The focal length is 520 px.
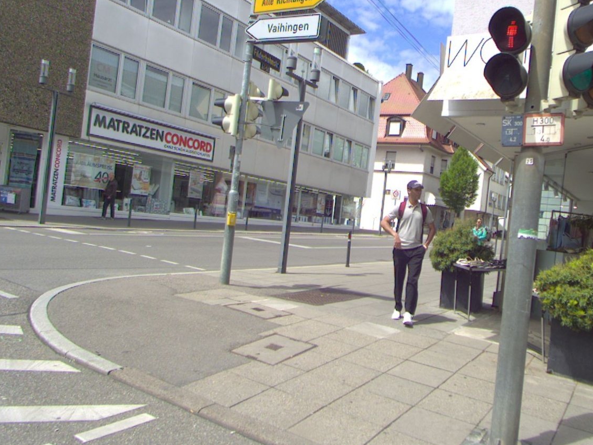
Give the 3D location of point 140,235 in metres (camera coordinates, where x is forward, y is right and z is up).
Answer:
(16.57, -4.75, -0.39)

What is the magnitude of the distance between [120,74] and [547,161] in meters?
20.0

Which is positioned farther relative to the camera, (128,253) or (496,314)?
(128,253)

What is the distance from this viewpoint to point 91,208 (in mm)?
20644

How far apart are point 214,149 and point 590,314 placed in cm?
2150

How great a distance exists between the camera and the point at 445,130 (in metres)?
6.97

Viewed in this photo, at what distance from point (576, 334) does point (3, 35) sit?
59.8ft

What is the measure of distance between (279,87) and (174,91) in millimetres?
15846

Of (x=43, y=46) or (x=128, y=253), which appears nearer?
(x=128, y=253)

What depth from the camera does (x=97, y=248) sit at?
39.8 ft

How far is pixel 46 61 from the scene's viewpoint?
18138 millimetres

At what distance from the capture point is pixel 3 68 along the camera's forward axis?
56.4 feet

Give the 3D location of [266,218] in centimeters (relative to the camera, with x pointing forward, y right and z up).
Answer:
(3056, -166, 23)

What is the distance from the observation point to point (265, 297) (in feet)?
25.0

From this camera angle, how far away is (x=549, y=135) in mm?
3203

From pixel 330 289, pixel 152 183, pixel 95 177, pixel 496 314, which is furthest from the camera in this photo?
pixel 152 183

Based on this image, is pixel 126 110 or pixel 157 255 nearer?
pixel 157 255

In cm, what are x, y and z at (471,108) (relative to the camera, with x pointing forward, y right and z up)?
(576, 200, 124)

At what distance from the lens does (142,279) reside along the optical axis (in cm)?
845

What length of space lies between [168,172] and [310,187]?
10.3 m

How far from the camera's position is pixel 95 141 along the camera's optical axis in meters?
20.1

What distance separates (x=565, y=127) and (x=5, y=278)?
7269mm

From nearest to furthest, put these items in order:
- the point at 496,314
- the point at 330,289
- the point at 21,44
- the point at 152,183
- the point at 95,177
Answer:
the point at 496,314, the point at 330,289, the point at 21,44, the point at 95,177, the point at 152,183
